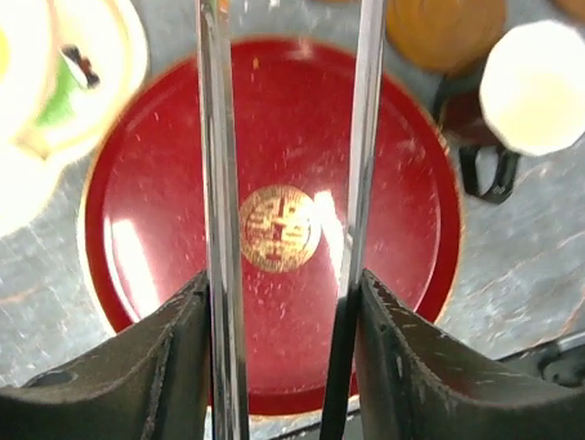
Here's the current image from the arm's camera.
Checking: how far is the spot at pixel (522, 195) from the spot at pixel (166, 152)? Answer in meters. Roughly 0.311 m.
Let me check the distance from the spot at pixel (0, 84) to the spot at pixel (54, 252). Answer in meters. Roughly 0.177 m.
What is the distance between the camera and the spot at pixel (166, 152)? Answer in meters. Roughly 0.402 m.
